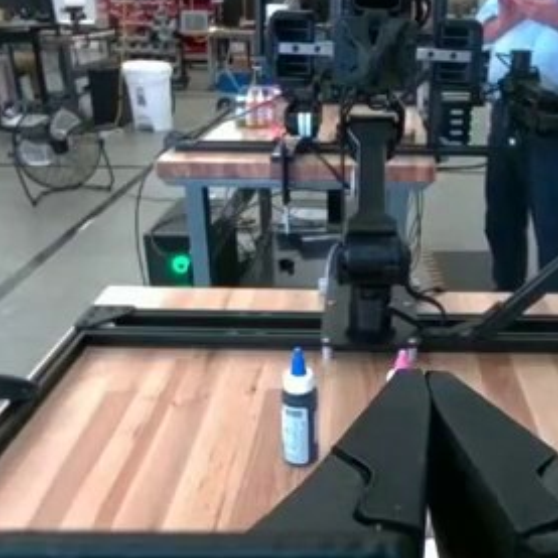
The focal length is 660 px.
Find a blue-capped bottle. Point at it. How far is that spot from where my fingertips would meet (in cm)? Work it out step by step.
Where the fingertips would meet: at (433, 407), depth ≈ 11.0 cm
Blue-capped bottle: at (299, 377), depth ≈ 59.7 cm
Forward = object depth - fingertip depth = 59.7 - 11.0 = 48.7 cm
Right of the fingertips ≈ -7.8 cm
Down from the fingertips ≈ 5.8 cm
Straight-line distance = sqrt(forward^2 + right^2 + down^2) = sqrt(48.7^2 + (-7.8)^2 + 5.8^2) = 49.7 cm
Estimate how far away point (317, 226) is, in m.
2.665
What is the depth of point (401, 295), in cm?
93.0
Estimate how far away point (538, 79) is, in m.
1.870
